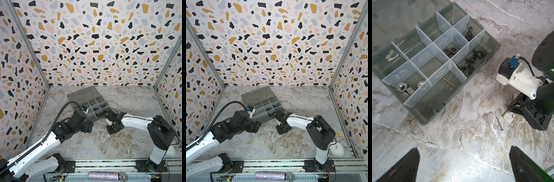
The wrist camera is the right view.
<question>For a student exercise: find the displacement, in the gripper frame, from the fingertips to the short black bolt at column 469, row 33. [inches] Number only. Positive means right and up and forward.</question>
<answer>0.6, 4.2, 12.4</answer>
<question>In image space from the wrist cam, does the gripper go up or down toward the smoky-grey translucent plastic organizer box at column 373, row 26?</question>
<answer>up</answer>
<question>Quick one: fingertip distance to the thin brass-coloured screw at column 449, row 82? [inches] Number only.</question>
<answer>8.9</answer>
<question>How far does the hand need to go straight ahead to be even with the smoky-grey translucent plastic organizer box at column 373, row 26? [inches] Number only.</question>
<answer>12.1</answer>
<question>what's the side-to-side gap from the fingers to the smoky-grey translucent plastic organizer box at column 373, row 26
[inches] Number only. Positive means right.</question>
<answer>-10.8</answer>
